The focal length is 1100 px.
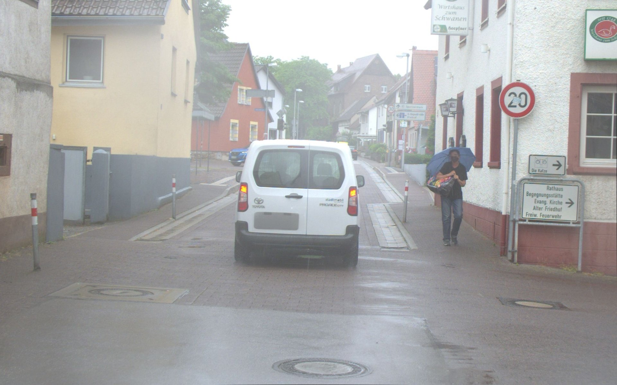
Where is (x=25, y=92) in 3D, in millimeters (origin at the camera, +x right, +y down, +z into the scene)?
(-3888, -1317, 15228)

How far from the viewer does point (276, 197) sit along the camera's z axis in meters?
15.0

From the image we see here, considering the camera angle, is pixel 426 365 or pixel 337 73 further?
pixel 337 73

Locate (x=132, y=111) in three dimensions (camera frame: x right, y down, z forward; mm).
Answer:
(-4118, -1805, 26028)

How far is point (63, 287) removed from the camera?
40.6 feet

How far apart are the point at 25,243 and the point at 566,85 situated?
1015cm

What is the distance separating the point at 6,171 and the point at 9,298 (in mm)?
3974

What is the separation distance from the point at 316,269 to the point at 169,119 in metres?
11.5

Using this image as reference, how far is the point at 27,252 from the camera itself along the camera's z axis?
610 inches

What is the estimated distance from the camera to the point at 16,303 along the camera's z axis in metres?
11.1

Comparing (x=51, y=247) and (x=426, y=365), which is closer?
(x=426, y=365)

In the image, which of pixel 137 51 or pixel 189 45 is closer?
pixel 137 51

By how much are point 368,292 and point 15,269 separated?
14.0 feet

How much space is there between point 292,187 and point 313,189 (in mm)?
292

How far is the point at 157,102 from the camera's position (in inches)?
1024

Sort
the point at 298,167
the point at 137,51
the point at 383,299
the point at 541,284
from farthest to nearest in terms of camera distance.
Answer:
the point at 137,51, the point at 298,167, the point at 383,299, the point at 541,284

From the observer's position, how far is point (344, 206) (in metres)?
15.0

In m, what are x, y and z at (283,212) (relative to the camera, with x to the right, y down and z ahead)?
(-0.31, 0.32, 14.99)

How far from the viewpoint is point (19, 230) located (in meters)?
15.4

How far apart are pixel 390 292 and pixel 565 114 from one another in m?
6.21

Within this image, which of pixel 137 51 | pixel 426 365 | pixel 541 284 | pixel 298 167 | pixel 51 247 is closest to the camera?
pixel 541 284

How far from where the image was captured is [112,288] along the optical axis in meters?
12.3

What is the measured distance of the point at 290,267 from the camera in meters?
15.5
